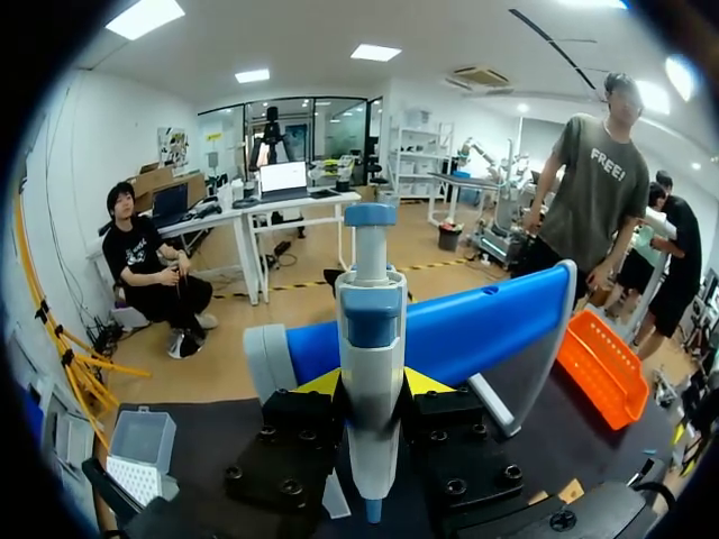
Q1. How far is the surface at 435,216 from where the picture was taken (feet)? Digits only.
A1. 12.0

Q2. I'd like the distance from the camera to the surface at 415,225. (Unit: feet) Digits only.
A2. 10.9

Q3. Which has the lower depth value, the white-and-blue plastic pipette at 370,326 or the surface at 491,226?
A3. white-and-blue plastic pipette at 370,326

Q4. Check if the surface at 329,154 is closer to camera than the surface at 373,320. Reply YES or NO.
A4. NO

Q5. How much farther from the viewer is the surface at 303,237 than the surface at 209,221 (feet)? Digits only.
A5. 5.3

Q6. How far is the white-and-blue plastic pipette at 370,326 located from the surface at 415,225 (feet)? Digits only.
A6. 11.2

